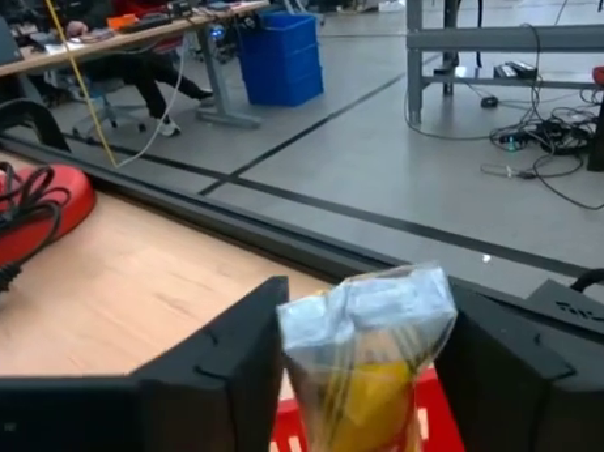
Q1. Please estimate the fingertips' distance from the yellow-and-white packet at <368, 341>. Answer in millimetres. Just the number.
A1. 32

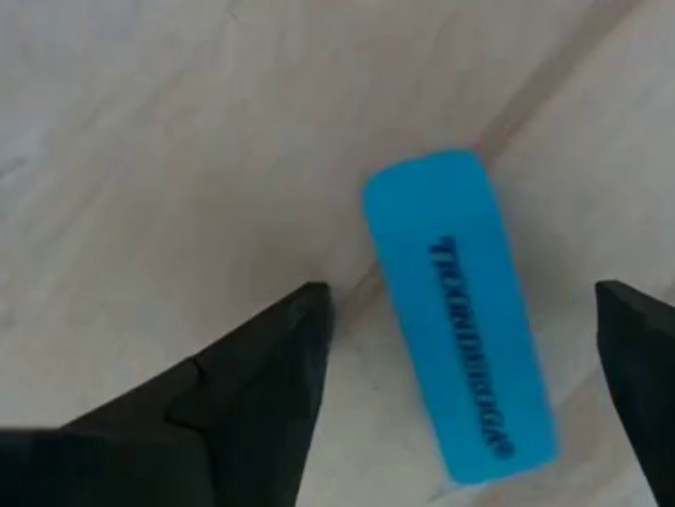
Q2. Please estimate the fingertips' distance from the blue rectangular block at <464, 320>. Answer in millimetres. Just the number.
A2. 4

